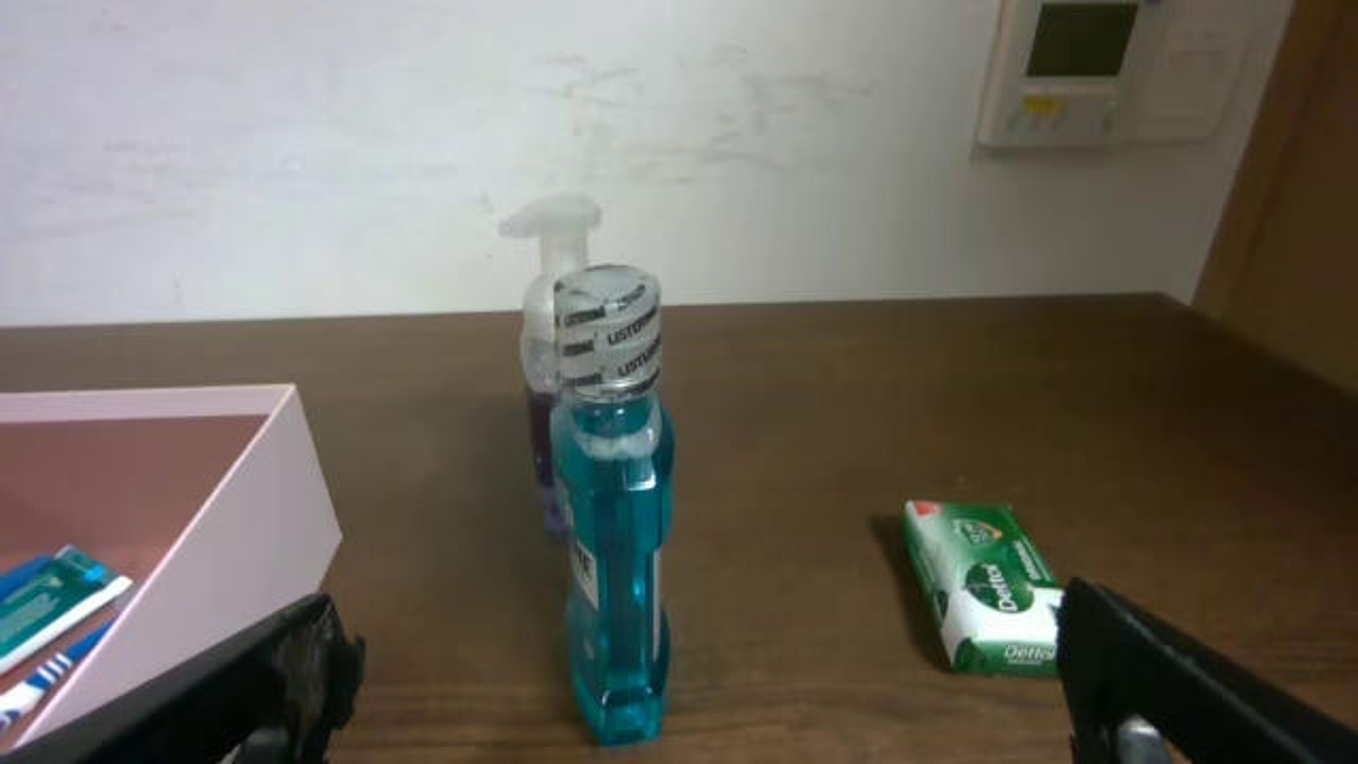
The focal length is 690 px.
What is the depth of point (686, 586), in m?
0.331
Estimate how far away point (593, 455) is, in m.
0.203
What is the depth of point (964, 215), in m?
0.634
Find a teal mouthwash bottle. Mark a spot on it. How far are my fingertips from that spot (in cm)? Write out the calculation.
Where the fingertips would meet: pixel (671, 632), depth ≈ 9.5 cm
Teal mouthwash bottle: pixel (610, 421), depth ≈ 20.3 cm
Forward = object depth - fingertip depth = 20.3 - 9.5 = 10.8 cm
Right of the fingertips ≈ -1.8 cm
Down from the fingertips ≈ -2.3 cm
Distance = √(forward² + right² + down²) = √(10.8² + (-1.8)² + (-2.3)²) = 11.2 cm
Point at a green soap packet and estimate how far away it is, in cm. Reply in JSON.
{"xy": [991, 591], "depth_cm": 28.9}
